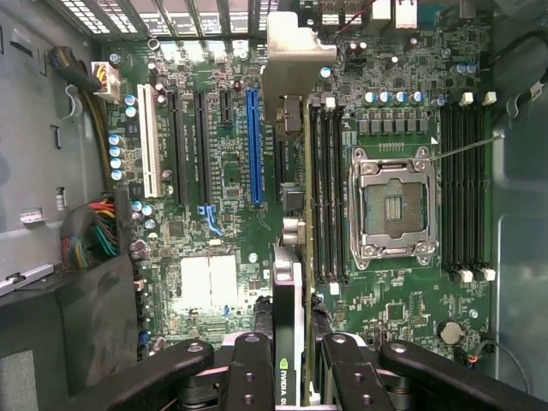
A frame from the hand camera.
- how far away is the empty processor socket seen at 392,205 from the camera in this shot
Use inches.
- Approximately 11.2 in.
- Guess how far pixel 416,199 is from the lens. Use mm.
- Its depth is about 287 mm.
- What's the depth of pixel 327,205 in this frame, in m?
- I'd say 0.280 m.
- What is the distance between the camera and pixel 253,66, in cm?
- The depth is 27.1 cm.
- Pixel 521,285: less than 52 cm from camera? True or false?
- true
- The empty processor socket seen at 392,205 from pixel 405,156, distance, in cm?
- Roughly 4.3 cm in a straight line.
